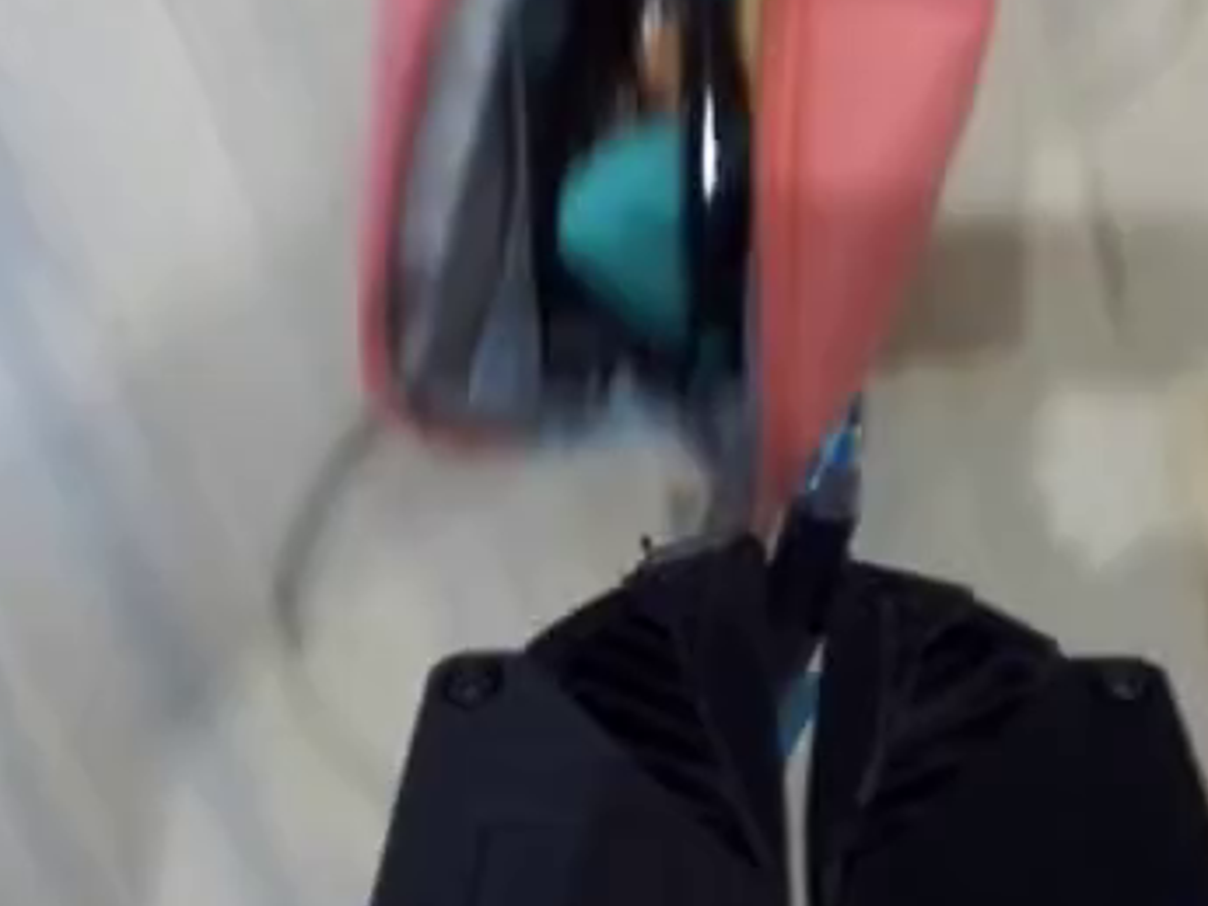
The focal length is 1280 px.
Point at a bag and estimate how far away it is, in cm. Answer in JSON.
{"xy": [681, 57], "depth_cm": 24.7}
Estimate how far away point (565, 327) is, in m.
0.25
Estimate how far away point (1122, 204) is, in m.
0.29
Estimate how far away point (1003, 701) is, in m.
0.15
